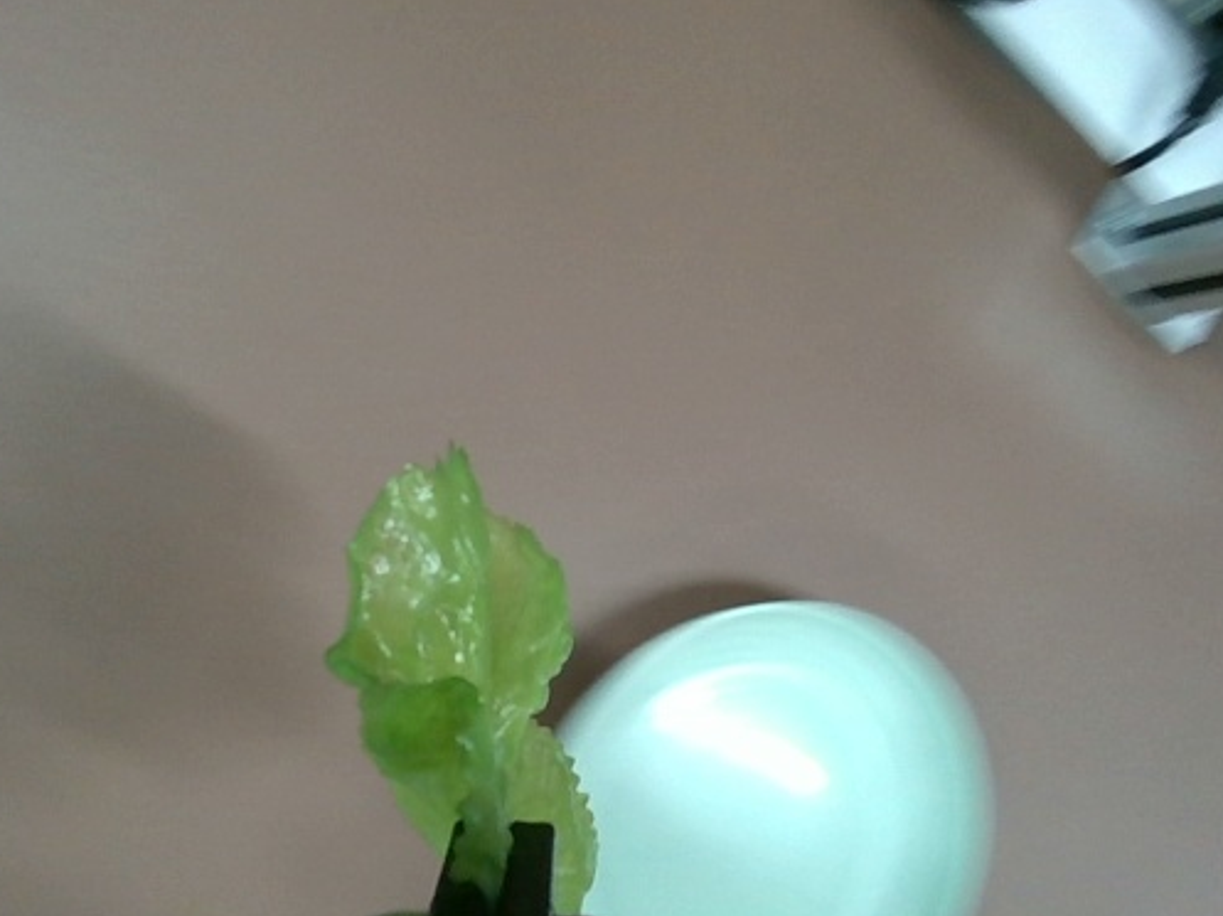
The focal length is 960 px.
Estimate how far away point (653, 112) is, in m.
0.363
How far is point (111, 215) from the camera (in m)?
0.308
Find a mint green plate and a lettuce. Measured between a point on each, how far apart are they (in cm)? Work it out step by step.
Mint green plate: pixel (788, 813), depth ≈ 39.5 cm
Lettuce: pixel (458, 653), depth ≈ 15.1 cm
Gap across the image ≈ 14.4 cm
Depth gap = 39.5 − 15.1 = 24.4 cm
Distance = √(gap across the image² + depth gap²) = √(14.4² + 24.4²) = 28.3 cm
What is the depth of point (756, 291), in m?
0.383
